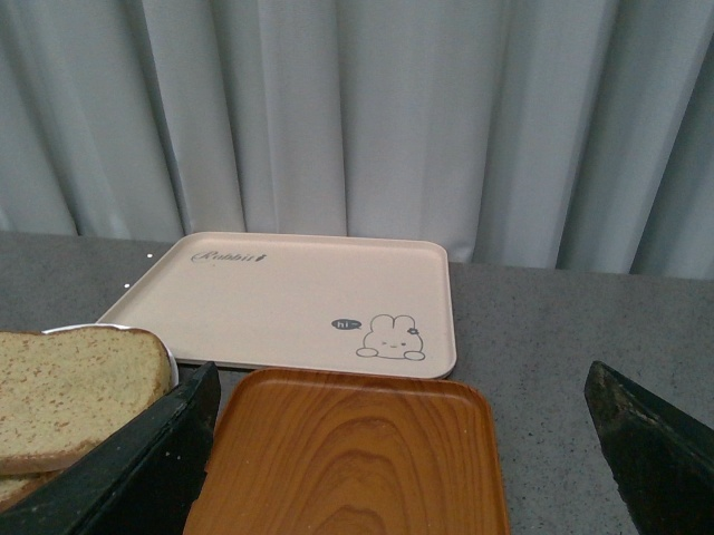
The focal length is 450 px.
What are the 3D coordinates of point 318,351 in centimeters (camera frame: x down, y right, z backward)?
(8.0, -4.0, -45.4)

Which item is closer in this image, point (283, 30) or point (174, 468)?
point (174, 468)

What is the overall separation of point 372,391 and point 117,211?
1.625 ft

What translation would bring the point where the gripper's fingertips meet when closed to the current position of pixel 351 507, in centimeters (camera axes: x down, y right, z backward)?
(14.3, -1.2, -21.1)

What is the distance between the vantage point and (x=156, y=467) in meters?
0.074

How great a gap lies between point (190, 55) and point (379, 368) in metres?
0.416

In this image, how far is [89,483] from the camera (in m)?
0.064

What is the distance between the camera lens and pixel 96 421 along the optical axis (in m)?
0.304

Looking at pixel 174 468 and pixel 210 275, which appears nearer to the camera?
pixel 174 468

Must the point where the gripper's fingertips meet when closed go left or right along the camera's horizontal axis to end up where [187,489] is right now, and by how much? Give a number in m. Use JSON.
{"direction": "left", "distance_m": 0.040}

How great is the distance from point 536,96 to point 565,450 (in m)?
0.375

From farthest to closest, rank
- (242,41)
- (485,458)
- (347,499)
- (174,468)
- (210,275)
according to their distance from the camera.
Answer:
1. (210,275)
2. (242,41)
3. (485,458)
4. (347,499)
5. (174,468)

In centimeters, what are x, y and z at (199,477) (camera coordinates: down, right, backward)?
(4.2, -3.2, -8.9)

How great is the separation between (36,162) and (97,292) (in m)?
0.243

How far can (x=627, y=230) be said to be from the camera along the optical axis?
0.549 m

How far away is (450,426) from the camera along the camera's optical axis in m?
0.368

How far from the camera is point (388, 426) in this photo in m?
0.369

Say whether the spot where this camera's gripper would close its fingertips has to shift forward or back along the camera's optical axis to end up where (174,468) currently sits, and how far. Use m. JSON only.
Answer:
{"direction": "back", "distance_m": 0.021}

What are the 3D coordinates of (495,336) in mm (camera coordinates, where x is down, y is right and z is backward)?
(68, 148, -474)

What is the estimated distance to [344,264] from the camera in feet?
1.960

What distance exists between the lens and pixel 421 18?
18.54 inches

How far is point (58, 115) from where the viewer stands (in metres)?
0.596

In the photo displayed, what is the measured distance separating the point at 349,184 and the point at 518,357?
304 mm

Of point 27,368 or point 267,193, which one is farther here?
point 267,193

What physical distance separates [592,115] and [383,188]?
0.871 feet

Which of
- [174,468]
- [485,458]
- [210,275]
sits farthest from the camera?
[210,275]

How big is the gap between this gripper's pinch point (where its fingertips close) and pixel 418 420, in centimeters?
29.4
